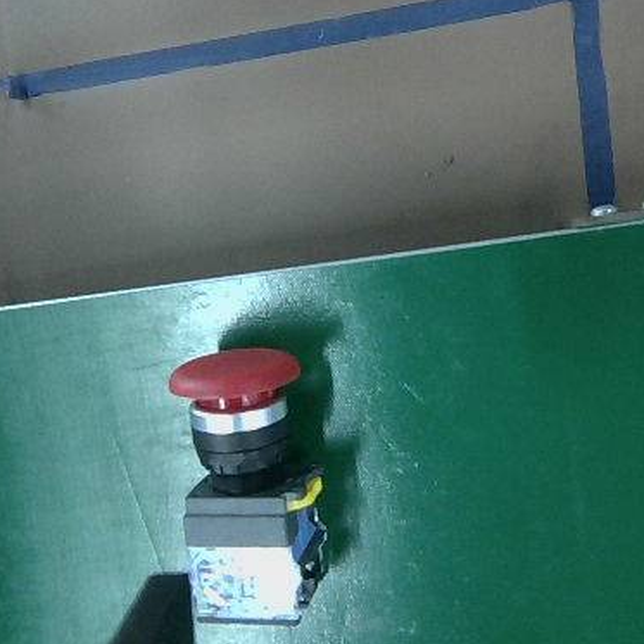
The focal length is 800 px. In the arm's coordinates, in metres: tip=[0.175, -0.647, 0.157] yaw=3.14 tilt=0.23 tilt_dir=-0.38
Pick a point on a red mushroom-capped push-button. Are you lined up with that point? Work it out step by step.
Red mushroom-capped push-button: pixel (237, 380)
Going straight down, the gripper lands at: (474, 476)
Gap right in the image ≈ -0.069 m
Gap up in the image ≈ 0.032 m
Image right, in the arm's axes = (cos(yaw), sin(yaw)) = (cos(3.14), sin(3.14)) = (-1.000, 0.002)
Image up, in the arm's axes = (-sin(yaw), cos(yaw)) = (-0.002, -1.000)
Move = gap right * image right + gap up * image up = -0.069 * (-1.000, 0.002) + 0.032 * (-0.002, -1.000) = (0.069, -0.032) m
New position = tip + move = (0.175, -0.647) + (0.069, -0.032) = (0.244, -0.679) m
Length of the move = sqrt(0.069^2 + (-0.032)^2) = 0.076 m
Lined up (within 0.02 m)? 0.076 >= 0.02, so no
